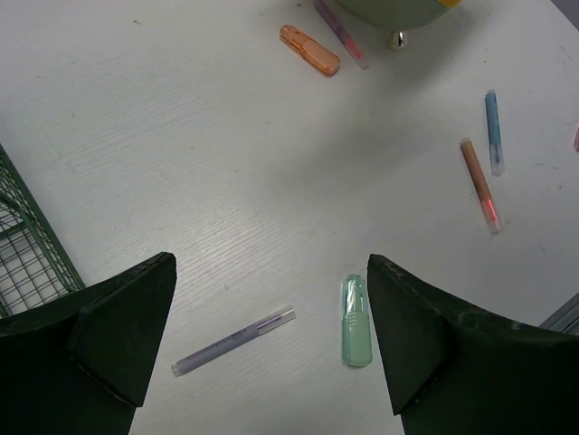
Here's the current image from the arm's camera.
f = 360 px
Q: Say the depth of the grey-purple pen at column 233, row 340. Answer in cm. Round it. Leave out the unit.
A: 32
Q: Given the green cap at column 355, row 320 and the surface at column 41, row 379, return the one closer to the camera.
A: surface at column 41, row 379
Q: Which is at less depth: the surface at column 212, row 341 or the surface at column 409, row 85?
A: surface at column 212, row 341
Q: Depth estimate for the surface at column 470, row 314, please. Answer in cm. Round it. Leave out the unit.
A: 8
Q: Which of these two is further from the camera: the surface at column 155, row 275, the surface at column 70, row 94?
A: surface at column 70, row 94
Q: How far does the surface at column 427, row 269 lie from the point of view of this shot? Answer in cm. Round it. Leave out the unit.
A: 38
